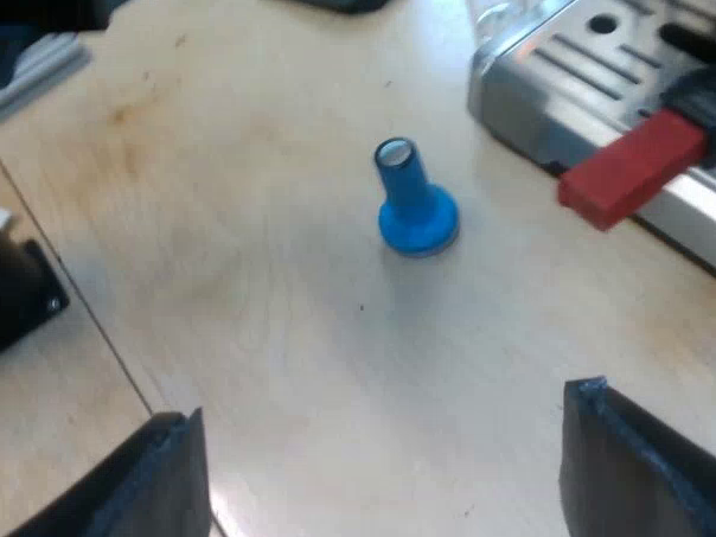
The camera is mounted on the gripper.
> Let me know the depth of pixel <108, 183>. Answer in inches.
22.2 in
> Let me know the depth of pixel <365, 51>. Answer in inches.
22.4 in
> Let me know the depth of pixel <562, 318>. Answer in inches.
15.7 in
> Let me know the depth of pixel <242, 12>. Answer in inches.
25.3 in
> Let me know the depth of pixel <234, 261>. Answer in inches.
19.1 in
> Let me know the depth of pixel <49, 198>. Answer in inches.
22.6 in
